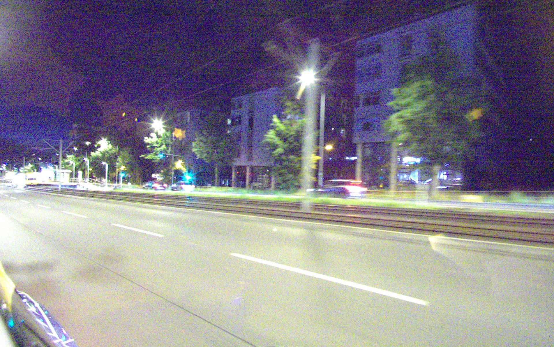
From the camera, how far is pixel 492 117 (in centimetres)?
3998

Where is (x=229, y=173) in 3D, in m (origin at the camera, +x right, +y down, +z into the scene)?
(-11.67, 0.16, 77.75)

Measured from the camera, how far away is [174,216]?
10.8 meters

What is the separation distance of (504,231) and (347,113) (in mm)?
66149

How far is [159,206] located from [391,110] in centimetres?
3200

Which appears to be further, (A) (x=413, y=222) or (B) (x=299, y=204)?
(B) (x=299, y=204)

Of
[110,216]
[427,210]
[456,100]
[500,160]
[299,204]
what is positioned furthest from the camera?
[500,160]

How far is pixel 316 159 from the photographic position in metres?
31.5

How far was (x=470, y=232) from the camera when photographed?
24.3 ft

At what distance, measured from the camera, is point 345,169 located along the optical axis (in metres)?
49.3

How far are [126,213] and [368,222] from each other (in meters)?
9.60

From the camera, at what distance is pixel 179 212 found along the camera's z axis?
38.2 feet

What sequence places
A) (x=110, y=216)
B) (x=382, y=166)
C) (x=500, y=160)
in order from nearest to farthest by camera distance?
(x=110, y=216) → (x=382, y=166) → (x=500, y=160)

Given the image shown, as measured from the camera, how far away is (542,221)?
30.6 feet

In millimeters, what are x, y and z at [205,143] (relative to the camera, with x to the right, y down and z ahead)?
(-9902, -4159, 42610)

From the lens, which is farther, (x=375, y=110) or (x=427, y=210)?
(x=375, y=110)

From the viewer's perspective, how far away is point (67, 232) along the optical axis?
7944 millimetres

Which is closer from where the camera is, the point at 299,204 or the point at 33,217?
the point at 33,217

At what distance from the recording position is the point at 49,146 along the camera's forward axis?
41.8 metres

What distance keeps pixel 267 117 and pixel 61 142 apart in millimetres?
32949

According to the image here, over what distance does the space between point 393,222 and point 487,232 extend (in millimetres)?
2829

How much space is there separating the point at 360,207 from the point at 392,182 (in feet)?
87.4

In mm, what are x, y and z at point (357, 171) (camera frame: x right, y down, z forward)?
(14487, -84, 49506)
